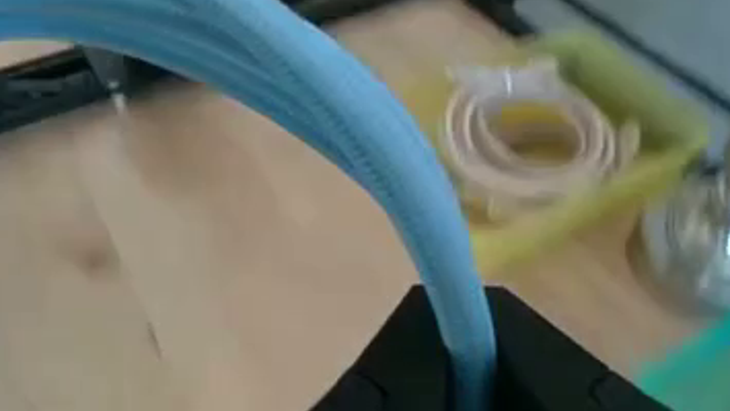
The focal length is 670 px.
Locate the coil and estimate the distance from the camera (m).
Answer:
(56,23), 0.083 m

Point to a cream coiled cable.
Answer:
(527,142)

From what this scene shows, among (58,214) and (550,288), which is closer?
(550,288)

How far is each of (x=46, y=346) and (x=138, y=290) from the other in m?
0.075

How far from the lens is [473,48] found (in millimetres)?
746

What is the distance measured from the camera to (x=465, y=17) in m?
0.786

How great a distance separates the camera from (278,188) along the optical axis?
0.607m

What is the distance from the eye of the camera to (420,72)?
2.347ft

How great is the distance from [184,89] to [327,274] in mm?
281

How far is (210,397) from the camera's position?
1.556ft

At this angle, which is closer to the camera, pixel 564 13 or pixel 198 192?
pixel 198 192

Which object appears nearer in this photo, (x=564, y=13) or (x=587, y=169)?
(x=587, y=169)

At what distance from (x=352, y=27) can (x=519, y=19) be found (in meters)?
0.192

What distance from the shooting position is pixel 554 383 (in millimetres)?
72

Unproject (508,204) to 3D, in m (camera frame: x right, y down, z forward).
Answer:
(0.119, -0.001, 0.544)

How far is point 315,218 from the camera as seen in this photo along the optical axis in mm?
582

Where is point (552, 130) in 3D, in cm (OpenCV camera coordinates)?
(17.3, -6.9, 60.9)

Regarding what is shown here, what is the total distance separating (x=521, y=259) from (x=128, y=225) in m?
0.333

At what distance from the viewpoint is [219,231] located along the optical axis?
57.4 cm
